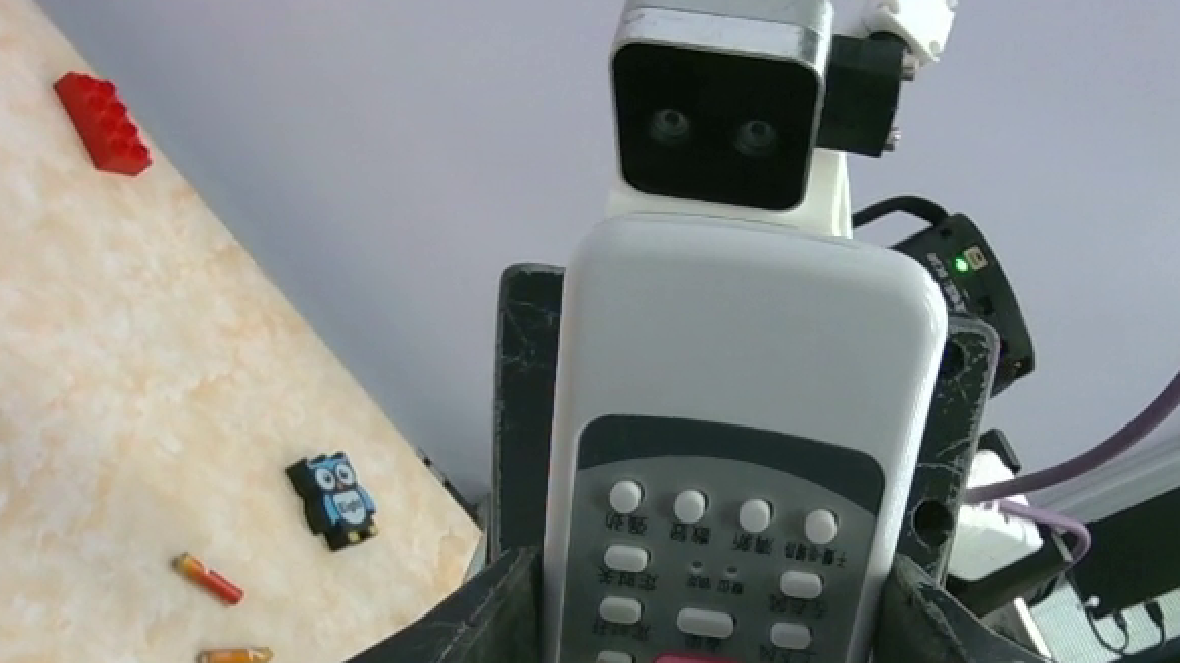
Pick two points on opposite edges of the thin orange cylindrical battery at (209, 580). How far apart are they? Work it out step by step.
Real size ≈ 4.2 cm
Edge pixels: (177, 558), (239, 600)
Size in the image = √((239 - 177)² + (600 - 558)²) = 75 px
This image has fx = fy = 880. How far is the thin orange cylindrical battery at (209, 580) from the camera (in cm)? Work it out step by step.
Depth = focal length · real size / size in the image = 880 · 4.2 / 75 = 49.3 cm
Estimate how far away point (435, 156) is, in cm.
72.1
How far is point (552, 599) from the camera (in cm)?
13.8
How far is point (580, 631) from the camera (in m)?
0.138
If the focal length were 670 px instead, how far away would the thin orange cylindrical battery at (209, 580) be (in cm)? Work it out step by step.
Depth = focal length · real size / size in the image = 670 · 4.2 / 75 = 37.5 cm
